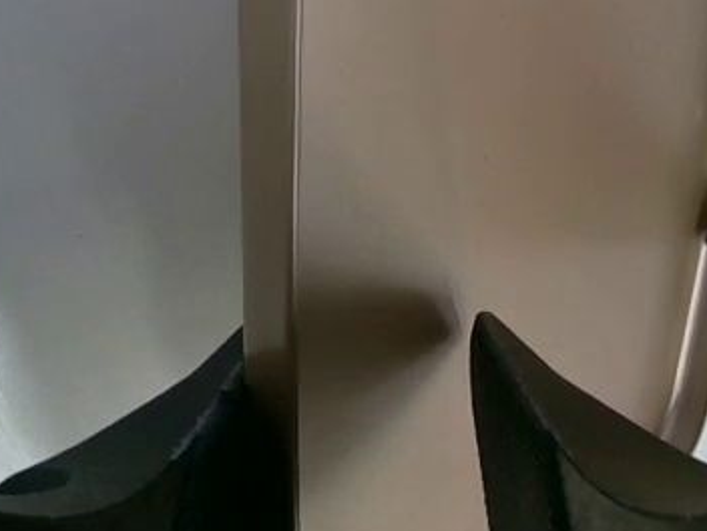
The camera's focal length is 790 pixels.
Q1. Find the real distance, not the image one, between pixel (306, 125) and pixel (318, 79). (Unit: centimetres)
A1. 0.7 centimeters

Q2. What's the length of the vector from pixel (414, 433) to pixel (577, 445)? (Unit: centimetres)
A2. 6.7 centimeters

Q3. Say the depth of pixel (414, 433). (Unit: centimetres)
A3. 14.8 centimeters

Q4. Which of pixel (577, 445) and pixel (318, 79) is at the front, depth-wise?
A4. Pixel (577, 445)

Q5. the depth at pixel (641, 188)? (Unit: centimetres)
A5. 19.5 centimeters

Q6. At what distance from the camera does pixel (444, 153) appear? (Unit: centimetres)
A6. 13.4 centimeters

